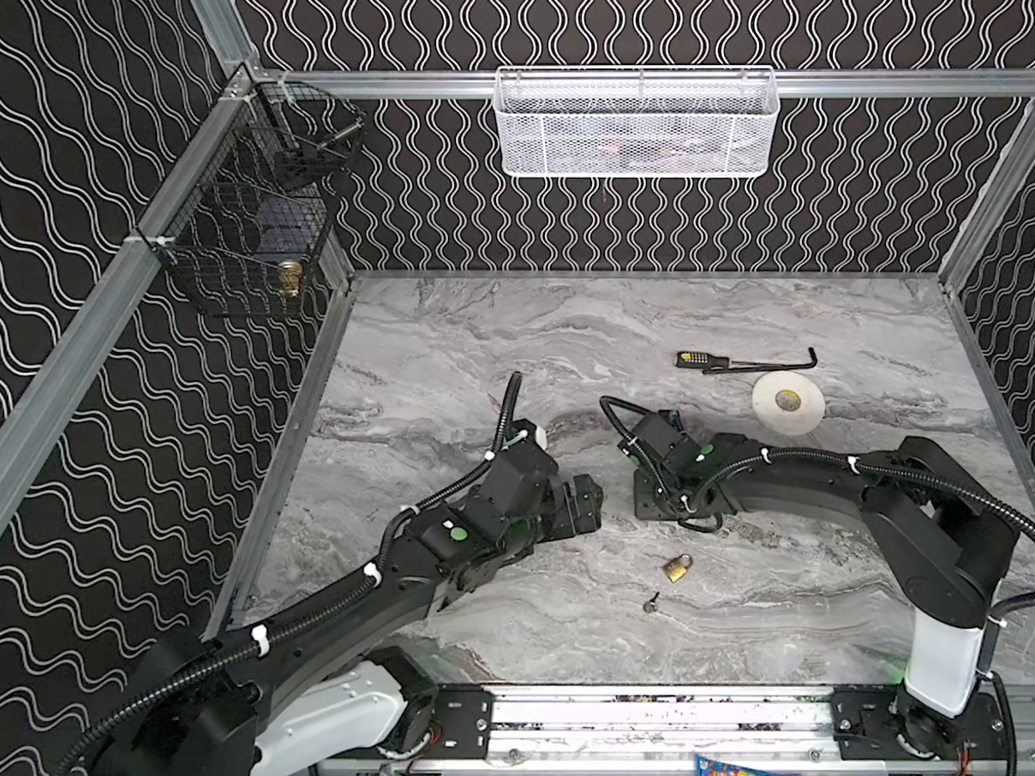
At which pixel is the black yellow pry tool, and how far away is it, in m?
(706, 362), 1.069 m
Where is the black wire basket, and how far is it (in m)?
(246, 225), 0.956 m
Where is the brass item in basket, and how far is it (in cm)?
(290, 271), 82.0 cm
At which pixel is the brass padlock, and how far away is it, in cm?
(676, 569), 86.6 cm
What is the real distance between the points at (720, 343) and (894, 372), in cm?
29.4
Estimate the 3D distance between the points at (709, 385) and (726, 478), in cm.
43.3
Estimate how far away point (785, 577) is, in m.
0.87
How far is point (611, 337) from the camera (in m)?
1.13
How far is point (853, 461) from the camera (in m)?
0.54
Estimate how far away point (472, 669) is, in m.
0.80
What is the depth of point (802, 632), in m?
0.83
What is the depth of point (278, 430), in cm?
104.7
